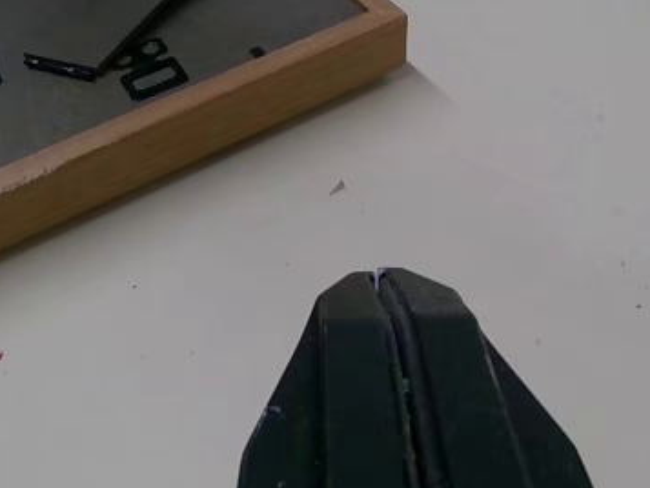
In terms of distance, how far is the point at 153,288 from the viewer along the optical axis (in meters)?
0.200

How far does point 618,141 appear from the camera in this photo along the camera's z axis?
8.64 inches

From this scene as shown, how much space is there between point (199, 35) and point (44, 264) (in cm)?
8.8

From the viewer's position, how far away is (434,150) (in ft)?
0.731

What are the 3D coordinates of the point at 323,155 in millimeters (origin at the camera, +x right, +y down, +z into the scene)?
(-1, -28, 225)

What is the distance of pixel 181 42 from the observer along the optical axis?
0.758ft

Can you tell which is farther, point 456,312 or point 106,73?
point 106,73

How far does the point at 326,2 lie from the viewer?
239 millimetres

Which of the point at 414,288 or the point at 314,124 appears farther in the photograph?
the point at 314,124

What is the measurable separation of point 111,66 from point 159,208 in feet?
0.166

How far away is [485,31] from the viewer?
25.3 centimetres

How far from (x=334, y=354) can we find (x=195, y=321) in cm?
12.7

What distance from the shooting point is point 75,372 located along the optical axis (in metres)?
0.186

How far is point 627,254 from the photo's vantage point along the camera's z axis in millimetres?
195

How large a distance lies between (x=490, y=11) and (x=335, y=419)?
0.225 metres

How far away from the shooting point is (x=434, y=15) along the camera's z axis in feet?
0.851

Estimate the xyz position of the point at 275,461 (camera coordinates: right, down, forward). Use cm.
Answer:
(-0.4, 2.0, 6.5)

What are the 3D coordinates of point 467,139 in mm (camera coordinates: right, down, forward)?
(44, -33, 224)

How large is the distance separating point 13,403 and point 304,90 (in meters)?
0.125

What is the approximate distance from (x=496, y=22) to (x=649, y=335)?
128 millimetres

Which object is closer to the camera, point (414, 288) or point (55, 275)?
point (414, 288)
